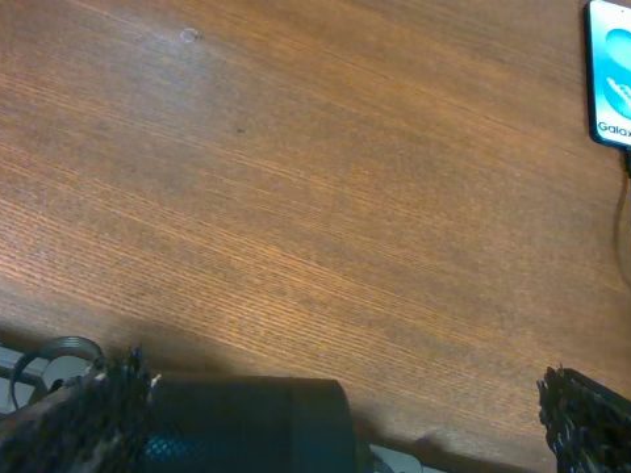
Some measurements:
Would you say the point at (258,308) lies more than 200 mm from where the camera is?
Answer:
yes
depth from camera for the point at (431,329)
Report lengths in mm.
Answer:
279
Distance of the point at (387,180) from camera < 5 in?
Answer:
no
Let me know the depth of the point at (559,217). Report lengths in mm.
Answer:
319
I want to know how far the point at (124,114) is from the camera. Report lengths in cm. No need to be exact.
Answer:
29
